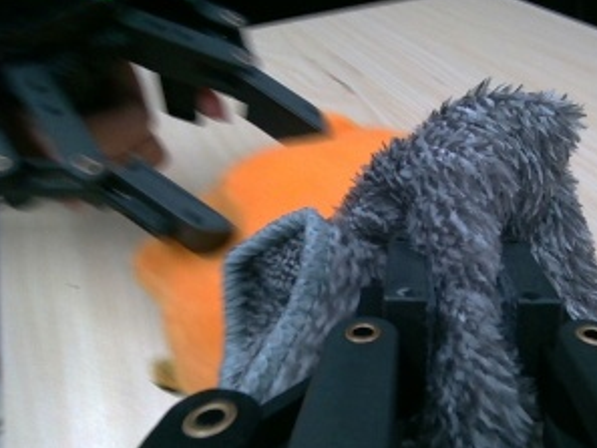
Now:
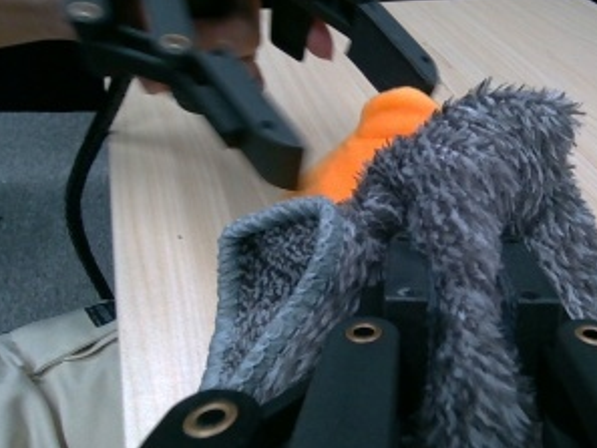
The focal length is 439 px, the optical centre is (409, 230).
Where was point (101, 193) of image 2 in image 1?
hidden
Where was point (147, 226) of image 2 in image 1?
[39, 281]
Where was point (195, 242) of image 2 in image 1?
[94, 289]
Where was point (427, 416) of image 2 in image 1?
on the gripper
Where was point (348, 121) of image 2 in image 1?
[256, 142]
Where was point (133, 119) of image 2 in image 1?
hidden
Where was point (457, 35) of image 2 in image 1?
[366, 42]
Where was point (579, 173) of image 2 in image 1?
hidden
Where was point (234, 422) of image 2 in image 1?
on the gripper
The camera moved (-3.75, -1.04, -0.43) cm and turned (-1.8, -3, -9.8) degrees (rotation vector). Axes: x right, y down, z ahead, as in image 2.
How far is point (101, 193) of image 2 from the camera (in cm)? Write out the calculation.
In image 1: hidden, so can't triangulate
Depth ≈ 121.0 cm
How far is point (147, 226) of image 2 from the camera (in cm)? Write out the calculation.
In image 1: (39, 281)
Lens distortion: small
Without the rotation = (39, 281) rotated by (1.8, 3, 9.8) degrees = (75, 206)
Disparity in x = 75 − 147 = -72 px
Pixels from centre = 75 − 409 = -334 px
Depth = (focal length × move right − pixels from centre × move ahead) / disparity = (439 × (-3.75) − (-334) × (-0.43)) / (-72) = (-1646.25 − 143.62) / (-72) = -1789.87 / (-72) = 24.9 cm
